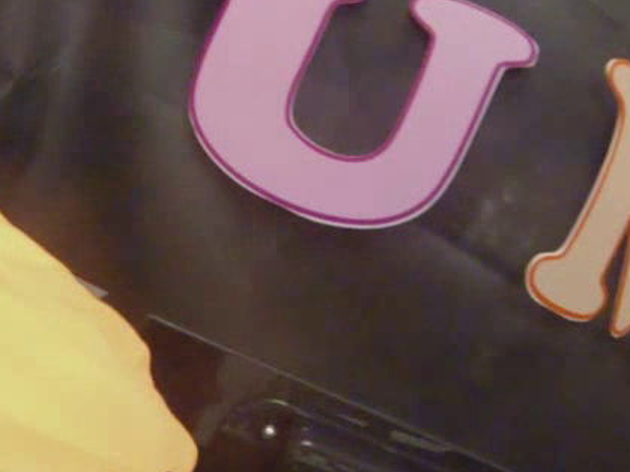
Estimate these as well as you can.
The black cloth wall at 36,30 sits 43.4cm from the camera.
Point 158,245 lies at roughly 49.0cm from the camera.
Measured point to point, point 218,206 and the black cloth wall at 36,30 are 30.4cm apart.
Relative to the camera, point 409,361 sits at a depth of 47.5cm.
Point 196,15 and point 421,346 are 43.9cm apart.
